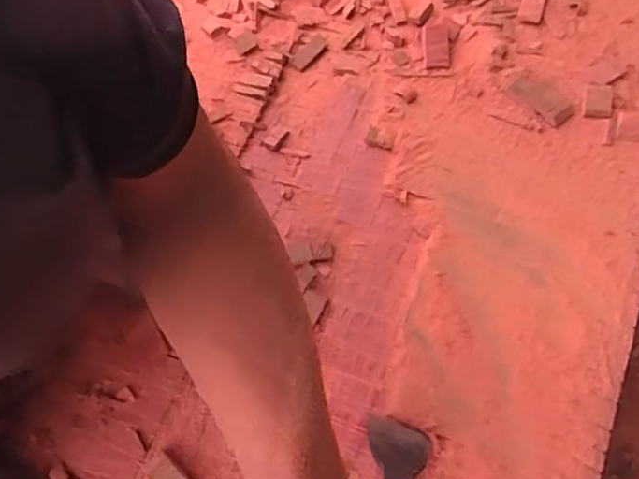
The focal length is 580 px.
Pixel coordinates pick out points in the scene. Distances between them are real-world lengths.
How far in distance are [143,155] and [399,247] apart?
1.084 feet

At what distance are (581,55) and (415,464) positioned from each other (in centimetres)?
44.4

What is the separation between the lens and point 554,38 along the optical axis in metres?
0.609

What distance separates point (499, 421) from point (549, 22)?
1.380ft

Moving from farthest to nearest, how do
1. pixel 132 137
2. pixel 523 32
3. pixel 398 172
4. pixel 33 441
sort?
pixel 523 32 > pixel 398 172 > pixel 33 441 > pixel 132 137

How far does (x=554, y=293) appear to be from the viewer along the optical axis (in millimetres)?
499

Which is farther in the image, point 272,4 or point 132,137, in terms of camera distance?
point 272,4

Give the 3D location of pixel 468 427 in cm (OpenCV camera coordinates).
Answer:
(12.0, 15.1, 46.1)

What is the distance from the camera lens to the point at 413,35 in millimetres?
605

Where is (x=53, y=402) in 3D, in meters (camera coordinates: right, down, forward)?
(-0.222, 0.137, 0.488)

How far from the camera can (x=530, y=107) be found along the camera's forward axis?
1.852ft

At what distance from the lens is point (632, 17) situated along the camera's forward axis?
0.615m

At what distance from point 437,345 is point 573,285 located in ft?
0.436

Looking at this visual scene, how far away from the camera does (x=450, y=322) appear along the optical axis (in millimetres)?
494

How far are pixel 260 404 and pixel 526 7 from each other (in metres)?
0.530

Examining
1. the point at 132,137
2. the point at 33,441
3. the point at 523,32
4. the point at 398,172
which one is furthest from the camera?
the point at 523,32

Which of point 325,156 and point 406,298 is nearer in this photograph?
point 406,298

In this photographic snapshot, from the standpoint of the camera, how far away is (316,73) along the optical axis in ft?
1.991

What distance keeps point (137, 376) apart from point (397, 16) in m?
0.447

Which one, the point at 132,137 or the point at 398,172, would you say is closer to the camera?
the point at 132,137

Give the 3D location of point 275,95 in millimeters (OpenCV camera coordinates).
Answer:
(-45, -150, 601)

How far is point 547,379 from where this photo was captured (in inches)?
18.65

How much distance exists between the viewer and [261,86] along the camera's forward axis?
595 mm
